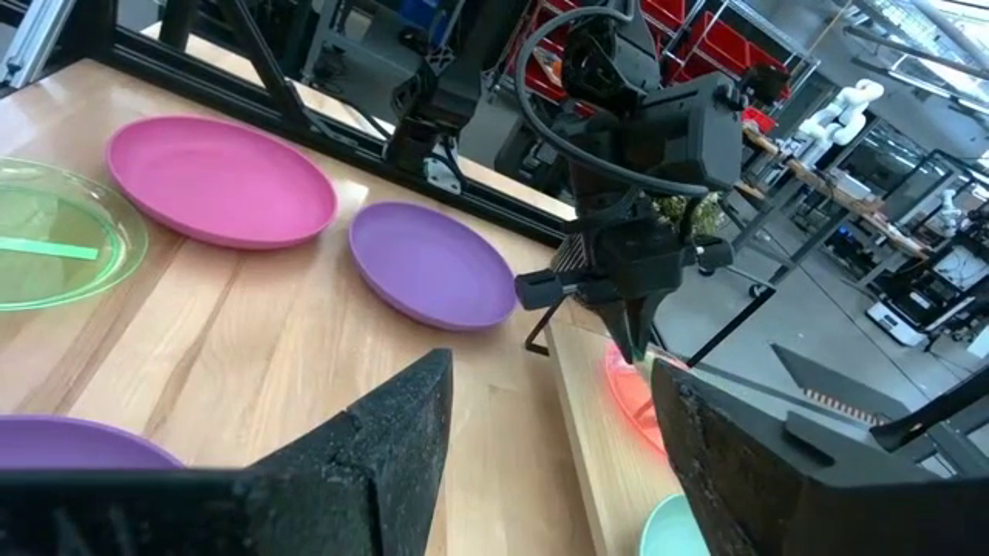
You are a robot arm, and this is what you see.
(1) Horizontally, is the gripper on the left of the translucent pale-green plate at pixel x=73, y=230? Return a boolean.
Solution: False
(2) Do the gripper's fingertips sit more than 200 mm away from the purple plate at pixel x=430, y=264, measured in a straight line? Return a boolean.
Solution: True
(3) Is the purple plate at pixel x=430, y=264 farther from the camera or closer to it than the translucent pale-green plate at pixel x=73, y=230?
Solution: farther
